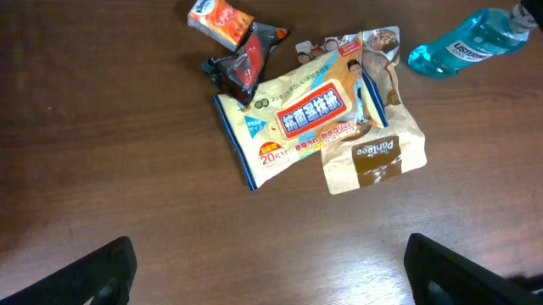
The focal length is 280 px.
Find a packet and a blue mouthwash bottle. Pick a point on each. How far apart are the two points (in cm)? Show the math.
Packet: at (223, 22), depth ≈ 35.8 cm
Blue mouthwash bottle: at (493, 33), depth ≈ 32.9 cm
Difference in the image plane ≈ 33.2 cm
Depth difference = 35.8 - 32.9 = 2.9 cm
Total distance = √(difference in the image plane² + depth difference²) = √(33.2² + 2.9²) = 33.3 cm
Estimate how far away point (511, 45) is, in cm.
32.8
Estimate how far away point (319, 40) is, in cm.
41.9
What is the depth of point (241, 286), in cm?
37.0
